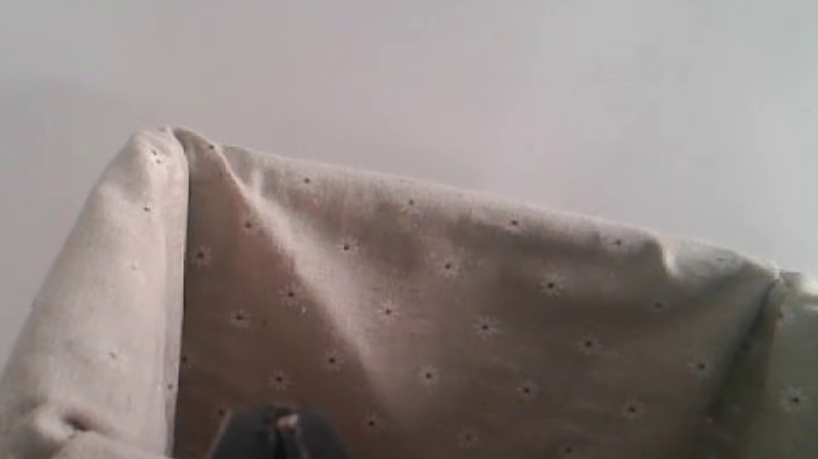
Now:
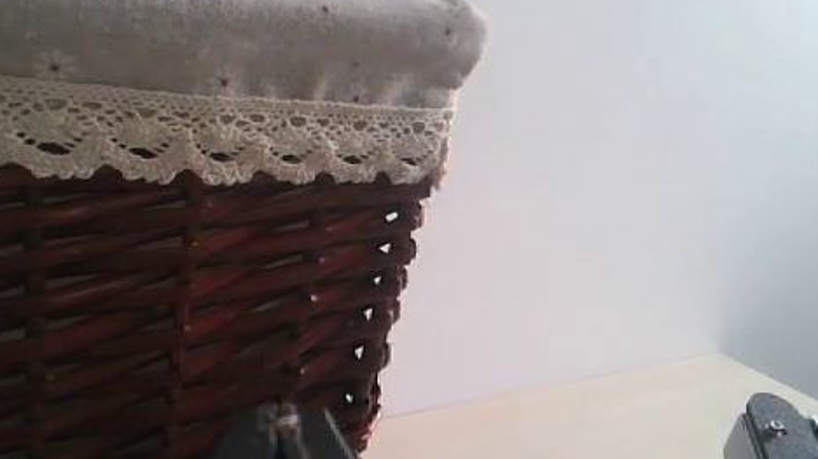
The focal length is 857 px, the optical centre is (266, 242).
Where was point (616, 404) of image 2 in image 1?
out of view
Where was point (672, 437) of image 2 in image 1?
out of view
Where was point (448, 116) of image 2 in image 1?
out of view
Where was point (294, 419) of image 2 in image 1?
on the gripper
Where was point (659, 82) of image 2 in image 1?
out of view
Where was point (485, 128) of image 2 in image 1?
out of view
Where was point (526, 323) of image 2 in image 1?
out of view
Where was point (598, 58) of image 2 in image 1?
out of view
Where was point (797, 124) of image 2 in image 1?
out of view
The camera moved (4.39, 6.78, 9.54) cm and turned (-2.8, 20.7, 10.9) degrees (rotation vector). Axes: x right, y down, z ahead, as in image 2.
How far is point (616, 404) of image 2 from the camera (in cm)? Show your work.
Same point in image 1: out of view, so can't triangulate
Estimated depth ≈ 84.1 cm
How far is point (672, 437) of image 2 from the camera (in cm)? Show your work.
Same point in image 1: out of view, so can't triangulate
Estimated depth ≈ 79.2 cm
